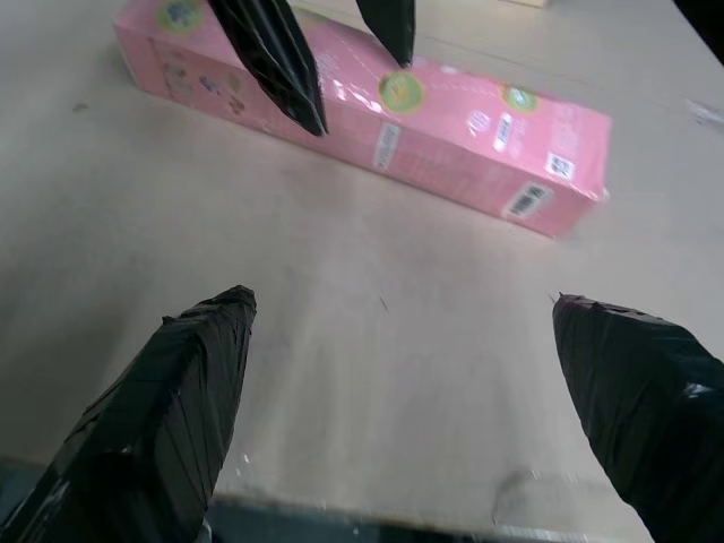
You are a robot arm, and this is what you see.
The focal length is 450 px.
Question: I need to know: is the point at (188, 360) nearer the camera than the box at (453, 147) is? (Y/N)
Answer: Y

